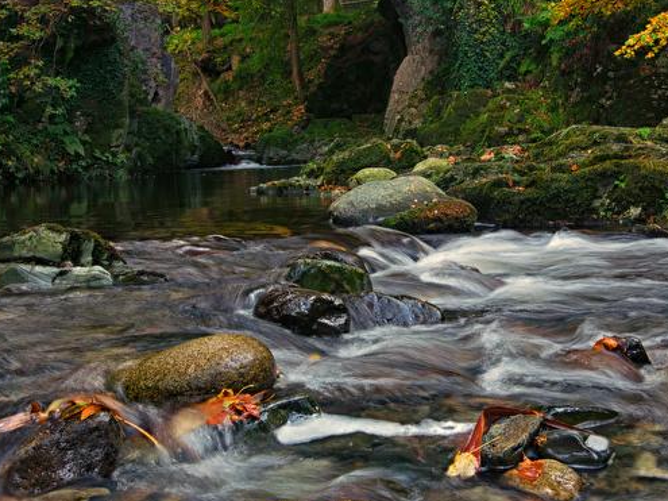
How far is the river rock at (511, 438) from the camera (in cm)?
257.2
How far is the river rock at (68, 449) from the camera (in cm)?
251.6
